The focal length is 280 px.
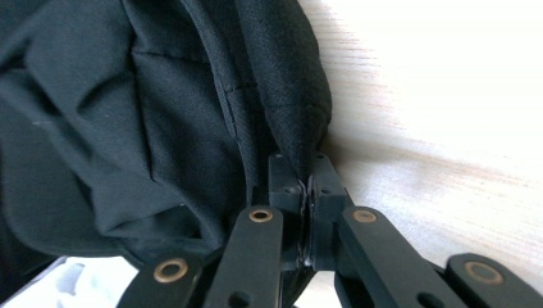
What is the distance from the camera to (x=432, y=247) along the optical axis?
0.118m

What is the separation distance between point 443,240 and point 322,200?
7.3 cm

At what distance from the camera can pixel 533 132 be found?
9.2 centimetres

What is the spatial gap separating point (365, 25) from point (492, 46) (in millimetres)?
44

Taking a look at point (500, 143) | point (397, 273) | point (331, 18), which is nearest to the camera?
point (397, 273)

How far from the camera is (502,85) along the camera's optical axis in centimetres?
9.3

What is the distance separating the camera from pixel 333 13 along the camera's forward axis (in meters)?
0.117

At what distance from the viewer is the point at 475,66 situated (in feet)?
0.313

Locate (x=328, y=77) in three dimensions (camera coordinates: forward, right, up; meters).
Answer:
(0.125, 0.026, 0.034)

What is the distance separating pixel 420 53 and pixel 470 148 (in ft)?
0.130

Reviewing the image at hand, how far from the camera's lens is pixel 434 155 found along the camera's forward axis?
109 millimetres

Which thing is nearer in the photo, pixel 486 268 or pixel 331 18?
pixel 486 268

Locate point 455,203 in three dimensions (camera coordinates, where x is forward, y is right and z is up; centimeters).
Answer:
(10.9, 7.3, -2.0)

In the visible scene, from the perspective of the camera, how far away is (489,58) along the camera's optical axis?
93 millimetres

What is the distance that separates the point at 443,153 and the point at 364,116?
0.111 ft

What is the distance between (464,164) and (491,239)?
0.031m

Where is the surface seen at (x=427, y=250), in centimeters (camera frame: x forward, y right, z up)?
(12.0, 6.8, -4.2)

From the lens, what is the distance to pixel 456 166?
4.17 inches

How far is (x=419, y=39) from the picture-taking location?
0.102 metres

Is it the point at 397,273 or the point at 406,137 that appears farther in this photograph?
the point at 406,137

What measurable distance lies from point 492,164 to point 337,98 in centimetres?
6.3

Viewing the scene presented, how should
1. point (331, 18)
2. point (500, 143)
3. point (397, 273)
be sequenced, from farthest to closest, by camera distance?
point (331, 18), point (500, 143), point (397, 273)
